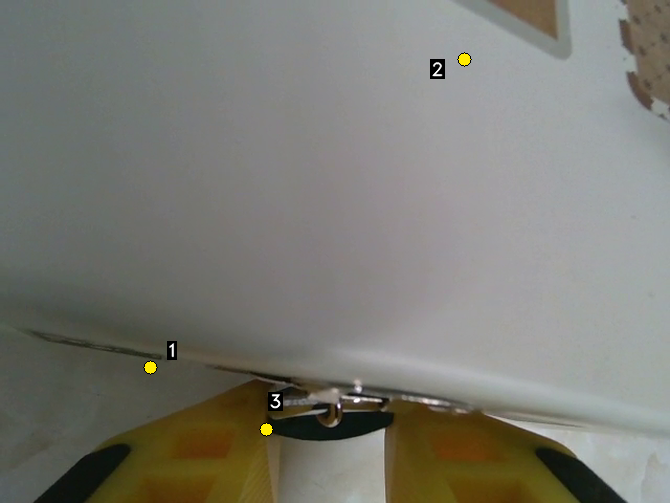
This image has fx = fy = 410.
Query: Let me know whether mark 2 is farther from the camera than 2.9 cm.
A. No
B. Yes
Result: B
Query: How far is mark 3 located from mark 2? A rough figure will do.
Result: 7 cm
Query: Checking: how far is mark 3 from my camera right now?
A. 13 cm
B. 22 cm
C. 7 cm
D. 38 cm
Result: C
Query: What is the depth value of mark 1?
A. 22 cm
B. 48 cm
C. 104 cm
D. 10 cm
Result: D
